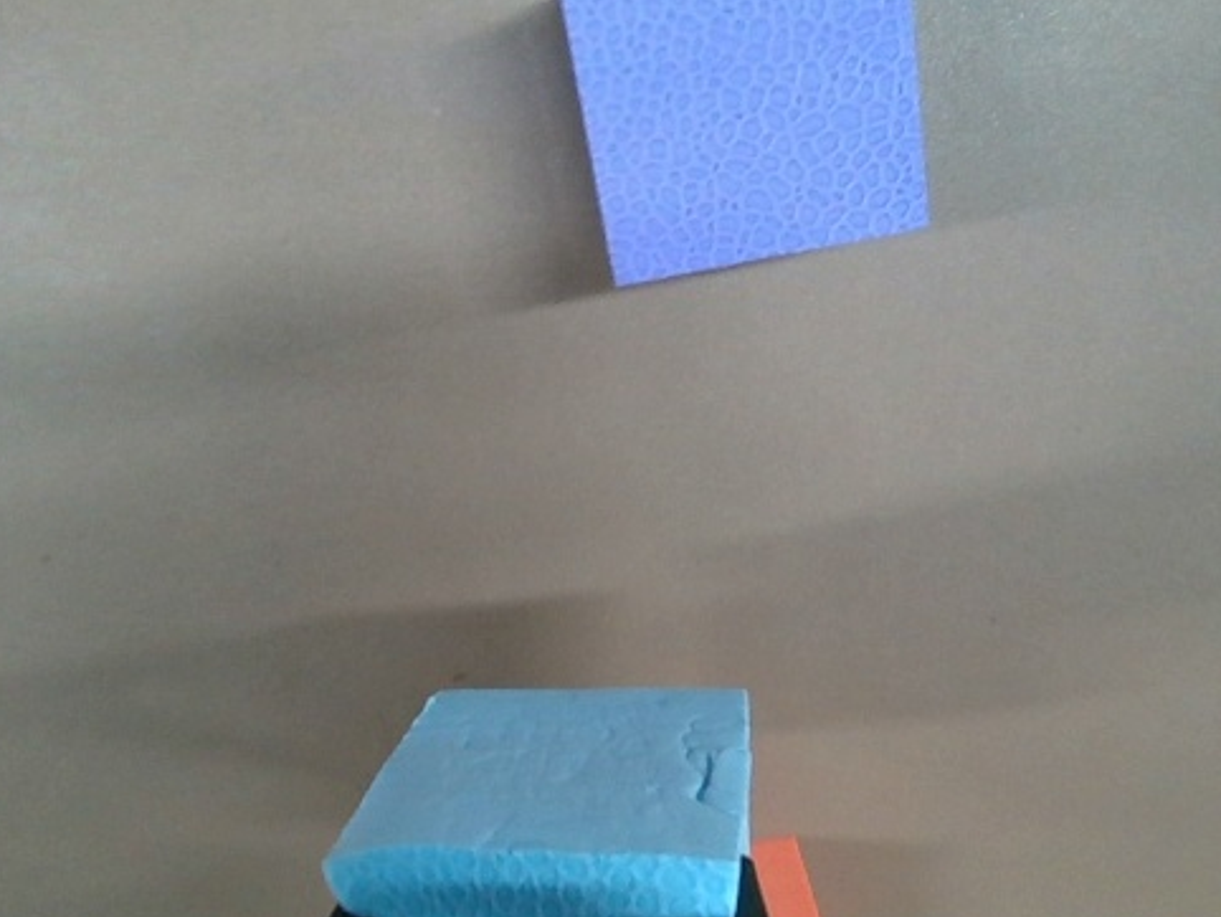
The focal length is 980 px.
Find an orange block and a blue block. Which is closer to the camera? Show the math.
Orange block: at (781, 870), depth ≈ 30.0 cm
Blue block: at (748, 72), depth ≈ 17.0 cm
Compare the depths: 17.0 < 30.0
Closer: blue block
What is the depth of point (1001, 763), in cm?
29.1
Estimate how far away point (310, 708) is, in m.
0.280
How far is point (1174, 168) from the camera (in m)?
0.229
